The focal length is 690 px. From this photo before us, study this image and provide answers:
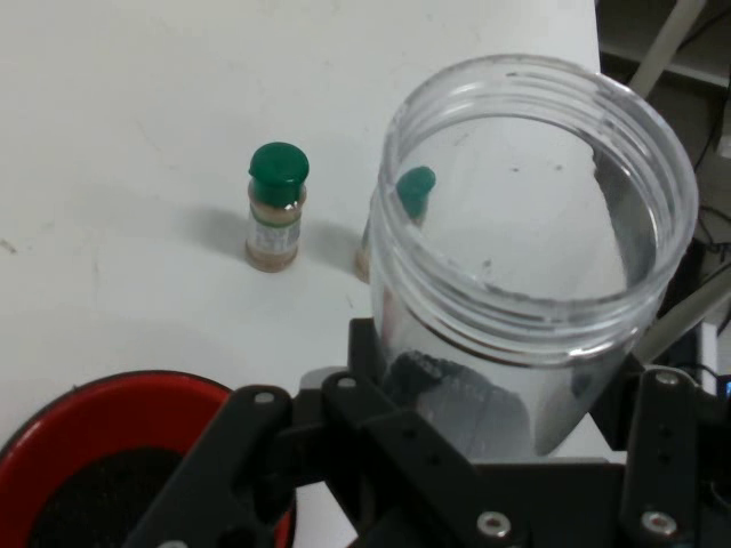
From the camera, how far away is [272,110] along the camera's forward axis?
583mm

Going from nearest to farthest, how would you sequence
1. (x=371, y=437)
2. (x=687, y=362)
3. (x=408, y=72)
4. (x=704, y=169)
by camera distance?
(x=371, y=437), (x=408, y=72), (x=687, y=362), (x=704, y=169)

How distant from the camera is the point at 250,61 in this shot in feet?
1.997

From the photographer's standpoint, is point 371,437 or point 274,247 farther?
point 274,247

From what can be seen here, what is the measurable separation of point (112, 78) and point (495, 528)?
563 millimetres

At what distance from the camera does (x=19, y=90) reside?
0.548 metres

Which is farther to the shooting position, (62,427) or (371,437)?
(62,427)

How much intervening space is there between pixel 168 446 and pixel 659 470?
34.8 cm

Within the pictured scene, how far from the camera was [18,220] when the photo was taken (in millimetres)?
487

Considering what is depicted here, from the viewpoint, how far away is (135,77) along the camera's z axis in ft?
1.889

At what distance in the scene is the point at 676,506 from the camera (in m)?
0.099

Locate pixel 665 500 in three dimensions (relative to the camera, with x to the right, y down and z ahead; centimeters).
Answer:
(4.3, 3.3, 10.1)

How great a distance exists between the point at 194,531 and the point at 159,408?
1.016 ft

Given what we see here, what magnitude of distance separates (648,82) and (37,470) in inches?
46.72

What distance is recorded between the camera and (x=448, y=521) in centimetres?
9.4

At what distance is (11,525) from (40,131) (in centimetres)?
30.4

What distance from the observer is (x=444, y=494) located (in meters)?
0.099

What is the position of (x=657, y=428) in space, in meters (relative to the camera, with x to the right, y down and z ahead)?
(0.051, 0.027, 0.122)

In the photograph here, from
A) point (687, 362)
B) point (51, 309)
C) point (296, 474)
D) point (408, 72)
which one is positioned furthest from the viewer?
point (687, 362)

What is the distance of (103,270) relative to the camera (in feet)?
1.570

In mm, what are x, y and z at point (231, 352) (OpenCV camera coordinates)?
(-90, 53, 463)

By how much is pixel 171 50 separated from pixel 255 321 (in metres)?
0.271

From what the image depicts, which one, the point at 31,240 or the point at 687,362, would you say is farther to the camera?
the point at 687,362
